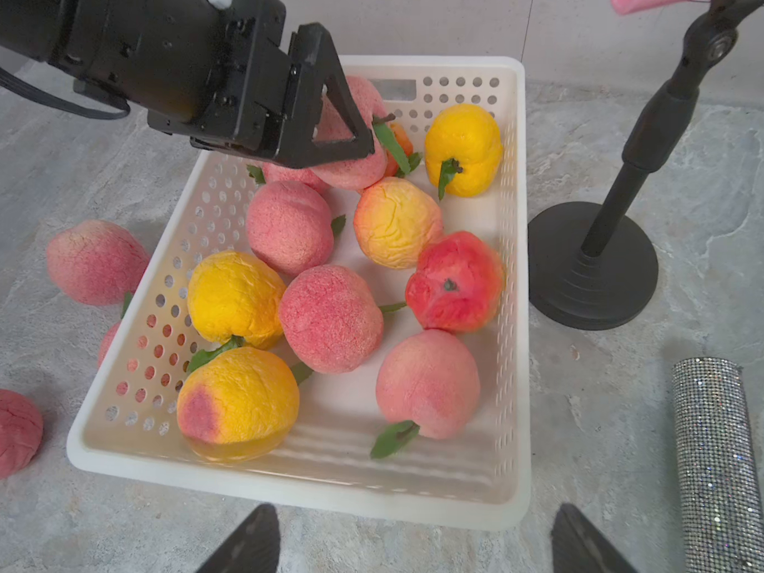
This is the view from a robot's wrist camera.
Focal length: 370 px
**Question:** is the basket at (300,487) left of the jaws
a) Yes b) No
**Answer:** a

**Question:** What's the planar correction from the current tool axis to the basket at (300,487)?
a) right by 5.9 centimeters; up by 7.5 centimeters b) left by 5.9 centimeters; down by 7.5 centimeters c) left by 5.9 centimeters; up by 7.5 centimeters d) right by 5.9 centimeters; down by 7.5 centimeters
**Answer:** b

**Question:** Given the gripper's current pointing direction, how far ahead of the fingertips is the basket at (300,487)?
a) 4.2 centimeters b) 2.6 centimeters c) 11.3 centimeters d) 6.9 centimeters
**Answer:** d

